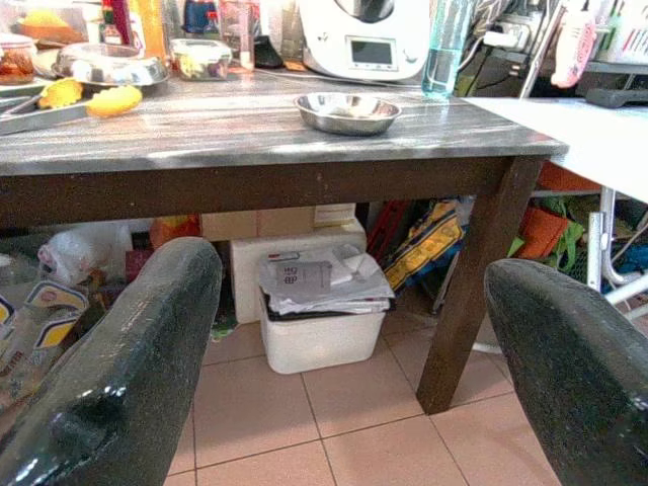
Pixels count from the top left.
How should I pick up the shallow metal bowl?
Grip it by the rim

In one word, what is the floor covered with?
Tiles

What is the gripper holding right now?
Nothing

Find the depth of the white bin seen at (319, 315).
Roughly 98.9 cm.

